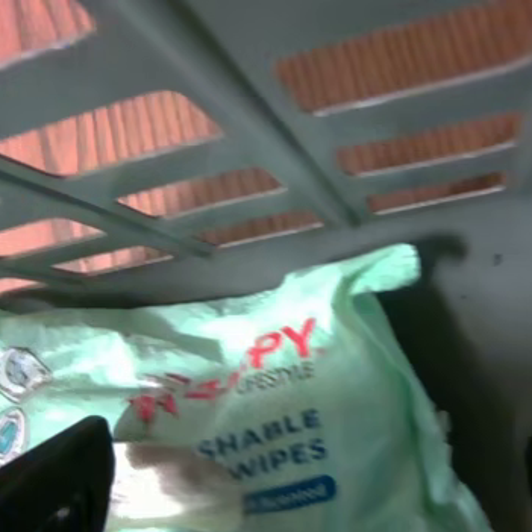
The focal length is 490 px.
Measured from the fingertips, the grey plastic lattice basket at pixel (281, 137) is 6 cm away.
